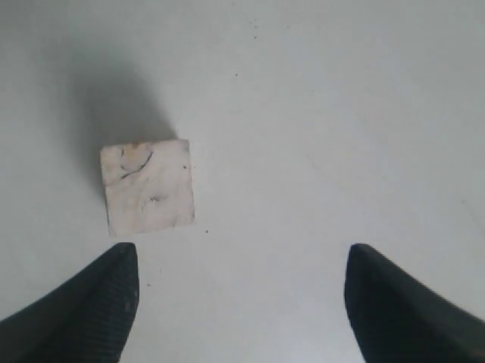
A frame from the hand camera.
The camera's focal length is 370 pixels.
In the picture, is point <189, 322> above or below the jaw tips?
Point <189, 322> appears below the jaw tips in the picture.
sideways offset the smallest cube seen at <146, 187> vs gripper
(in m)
Looks like 0.04 metres to the left.
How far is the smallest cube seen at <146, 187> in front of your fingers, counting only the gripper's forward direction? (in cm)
About 5 centimetres.
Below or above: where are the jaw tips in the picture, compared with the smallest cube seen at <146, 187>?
The jaw tips appear below the smallest cube seen at <146, 187> in the picture.
